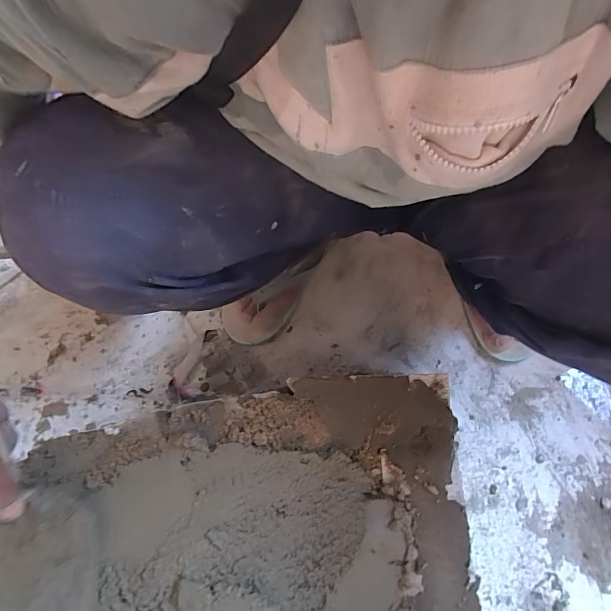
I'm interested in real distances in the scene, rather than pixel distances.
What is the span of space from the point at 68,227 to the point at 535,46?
254mm

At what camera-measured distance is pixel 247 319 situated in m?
0.602

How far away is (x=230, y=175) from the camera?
304 millimetres

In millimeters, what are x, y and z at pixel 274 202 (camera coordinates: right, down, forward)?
(-23, -83, 331)

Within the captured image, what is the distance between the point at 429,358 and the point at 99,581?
45.6 centimetres

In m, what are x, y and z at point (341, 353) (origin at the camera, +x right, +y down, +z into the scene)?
(0.057, 0.075, 0.581)

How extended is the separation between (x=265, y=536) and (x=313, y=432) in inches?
4.04

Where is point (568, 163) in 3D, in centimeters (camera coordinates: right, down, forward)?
(17.9, -9.6, 25.8)

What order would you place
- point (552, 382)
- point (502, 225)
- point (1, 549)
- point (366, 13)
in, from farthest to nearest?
point (552, 382) → point (1, 549) → point (502, 225) → point (366, 13)

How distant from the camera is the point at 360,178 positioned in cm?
28.8

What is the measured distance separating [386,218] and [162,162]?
26.2 centimetres

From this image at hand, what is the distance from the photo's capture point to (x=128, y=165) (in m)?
0.259

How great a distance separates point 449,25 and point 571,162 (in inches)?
5.84

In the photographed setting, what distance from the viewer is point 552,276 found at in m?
0.248

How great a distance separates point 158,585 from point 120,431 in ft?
0.490

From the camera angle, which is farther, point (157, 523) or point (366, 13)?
point (157, 523)

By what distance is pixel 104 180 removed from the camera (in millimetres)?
252

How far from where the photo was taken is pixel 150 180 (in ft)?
0.861

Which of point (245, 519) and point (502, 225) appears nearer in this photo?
point (502, 225)

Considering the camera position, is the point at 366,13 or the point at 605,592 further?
the point at 605,592

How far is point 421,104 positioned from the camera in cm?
20.2

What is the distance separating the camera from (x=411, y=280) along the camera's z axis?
0.614m

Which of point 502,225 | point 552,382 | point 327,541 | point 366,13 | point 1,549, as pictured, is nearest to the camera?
point 366,13
